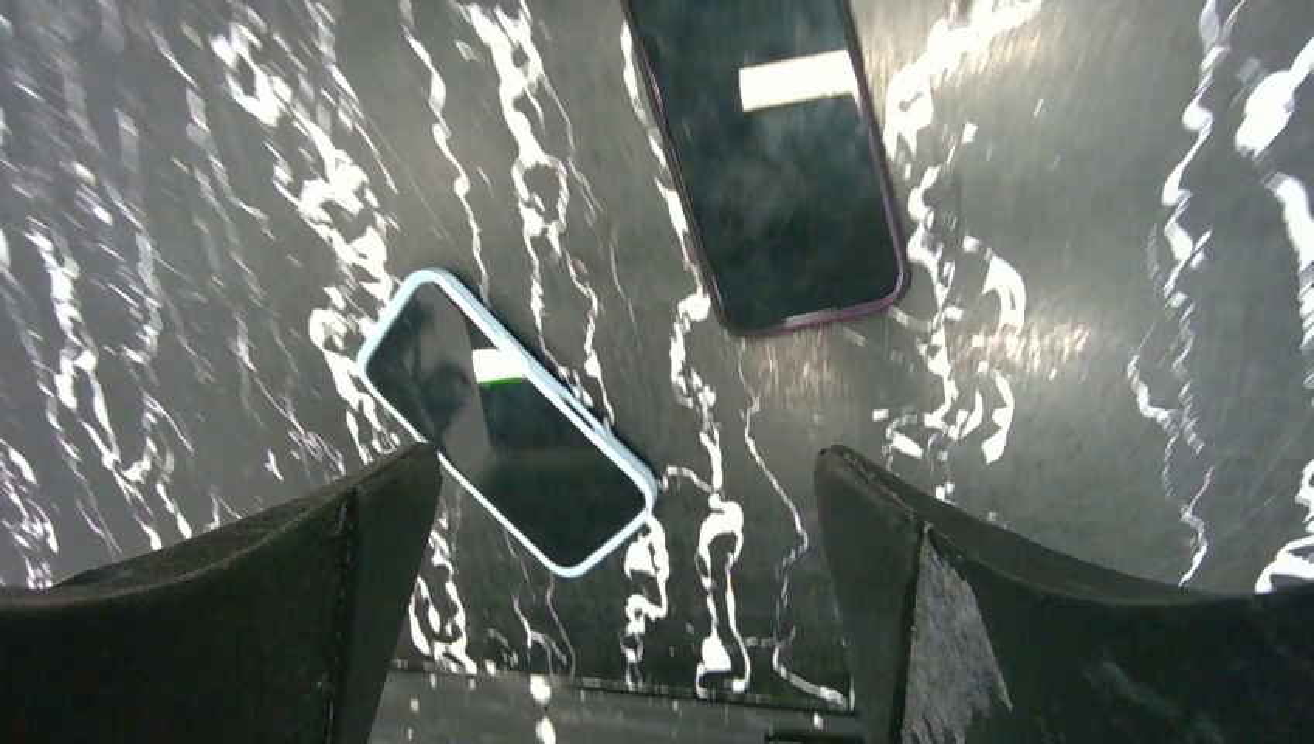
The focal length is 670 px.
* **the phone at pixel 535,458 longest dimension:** 15.7 centimeters
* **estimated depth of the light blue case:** 30.5 centimeters
